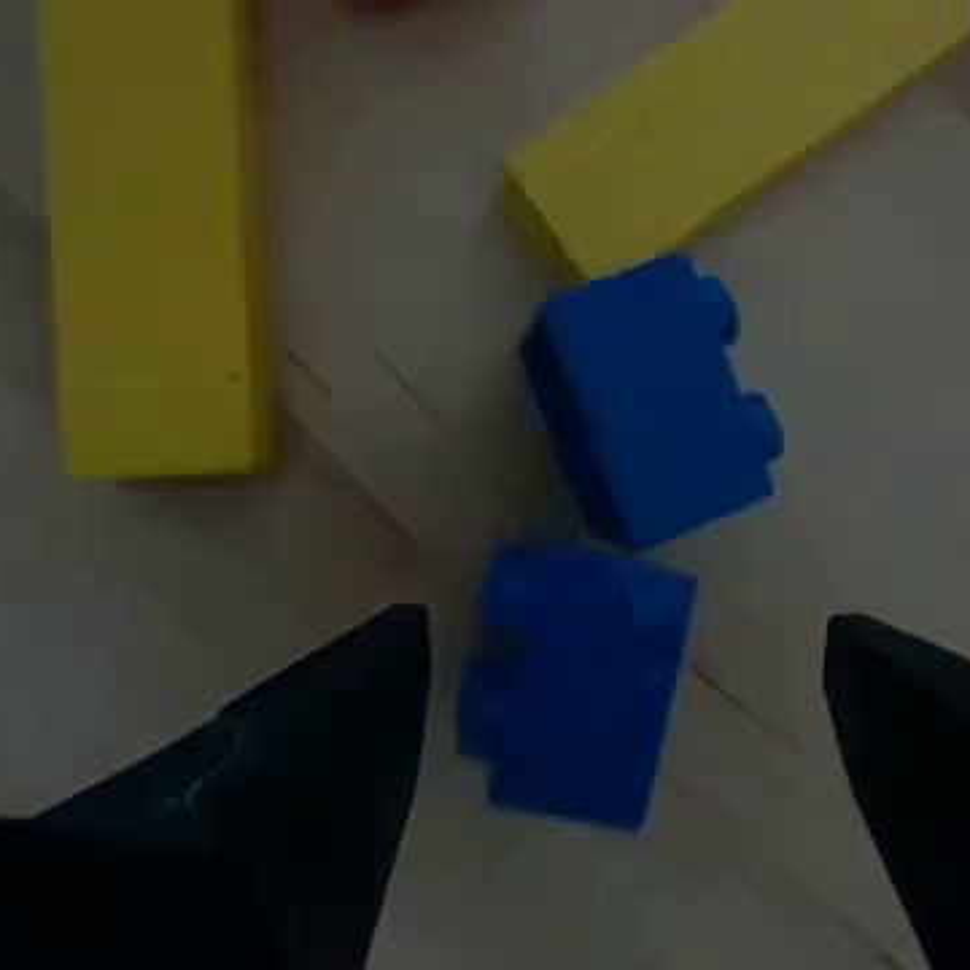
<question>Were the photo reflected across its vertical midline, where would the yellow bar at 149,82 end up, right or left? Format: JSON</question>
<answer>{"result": "right"}</answer>
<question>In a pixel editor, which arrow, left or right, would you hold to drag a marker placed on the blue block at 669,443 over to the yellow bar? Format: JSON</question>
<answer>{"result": "left"}</answer>
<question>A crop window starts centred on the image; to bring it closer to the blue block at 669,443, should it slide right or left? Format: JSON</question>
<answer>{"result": "right"}</answer>
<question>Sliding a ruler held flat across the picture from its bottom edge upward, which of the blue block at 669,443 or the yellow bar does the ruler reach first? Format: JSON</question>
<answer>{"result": "the blue block"}</answer>
